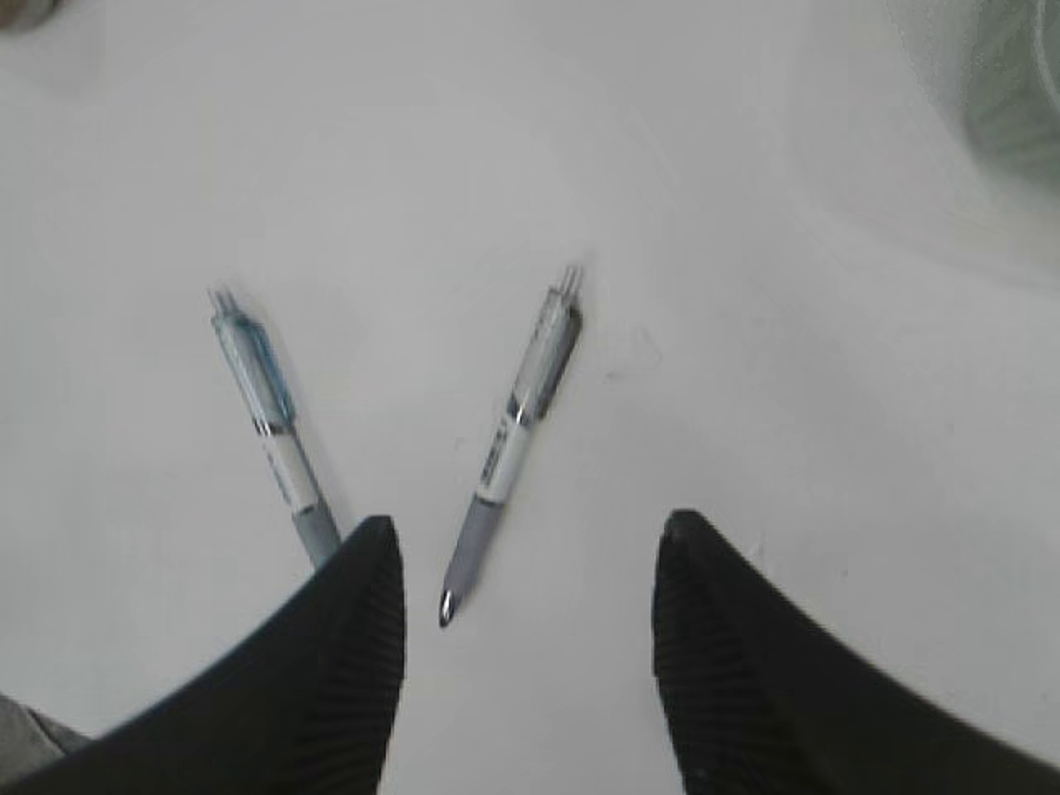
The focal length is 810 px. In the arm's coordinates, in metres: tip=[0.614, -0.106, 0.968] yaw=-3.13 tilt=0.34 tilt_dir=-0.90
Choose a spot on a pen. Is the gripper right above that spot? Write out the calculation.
Pen: at (557, 327)
Going straight down, the gripper lands at: (620, 360)
Error right in the picture ~ -0.022 m
Error up in the picture ~ 0.013 m
Picture right, in the arm's axes = (cos(yaw), sin(yaw)) = (cos(-3.13), sin(-3.13)) = (-1.000, -0.012)
Picture up, in the arm's axes = (-sin(yaw), cos(yaw)) = (0.012, -1.000)
Move = error right * picture right + error up * picture up = -0.022 * (-1.000, -0.012) + 0.013 * (0.012, -1.000) = (0.022, -0.013) m
Goal = tip + move = (0.614, -0.106) + (0.022, -0.013) = (0.636, -0.119) m
Length of the move = sqrt(0.022**2 + (-0.013)**2) = 0.026 m
Lined up (within 0.02 m)? 0.026 >= 0.02, so no
